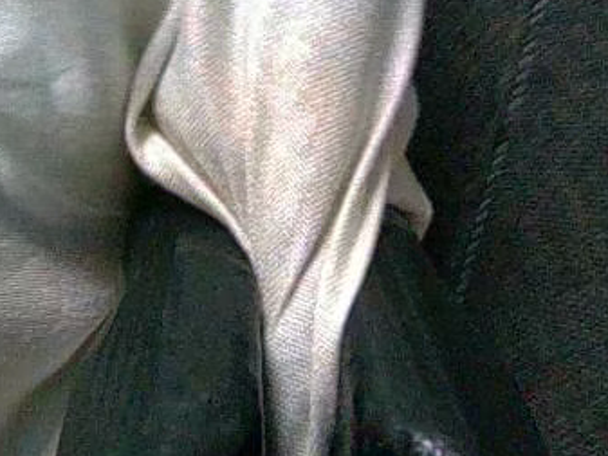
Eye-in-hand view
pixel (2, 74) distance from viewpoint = 68 mm
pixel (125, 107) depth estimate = 74 mm
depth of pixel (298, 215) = 66 mm
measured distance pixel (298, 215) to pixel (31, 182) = 29 mm
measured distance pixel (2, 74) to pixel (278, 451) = 44 mm
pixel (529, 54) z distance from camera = 154 mm
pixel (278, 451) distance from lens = 67 mm
